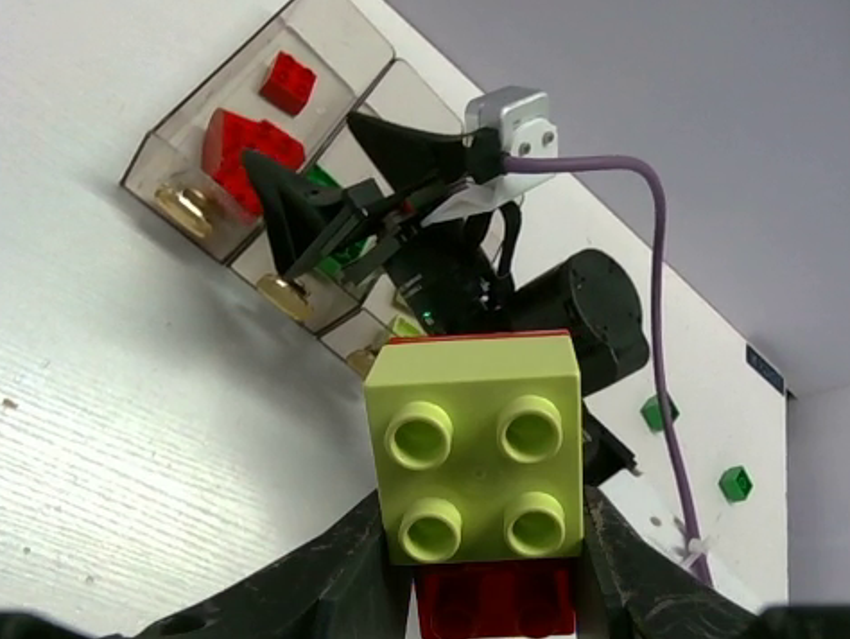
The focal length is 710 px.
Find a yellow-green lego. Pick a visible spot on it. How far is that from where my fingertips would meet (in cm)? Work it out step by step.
Where the fingertips would meet: at (493, 499), depth ≈ 14.9 cm
Yellow-green lego: at (474, 417), depth ≈ 10.2 cm
Forward = object depth - fingertip depth = 10.2 - 14.9 = -4.7 cm
Right of the fingertips ≈ -0.1 cm
Down from the fingertips ≈ -1.7 cm
Total distance = sqrt(forward^2 + right^2 + down^2) = sqrt((-4.7)^2 + (-0.1)^2 + (-1.7)^2) = 5.0 cm
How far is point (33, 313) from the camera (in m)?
0.399
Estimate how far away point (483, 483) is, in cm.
10.6
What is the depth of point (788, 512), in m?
1.036
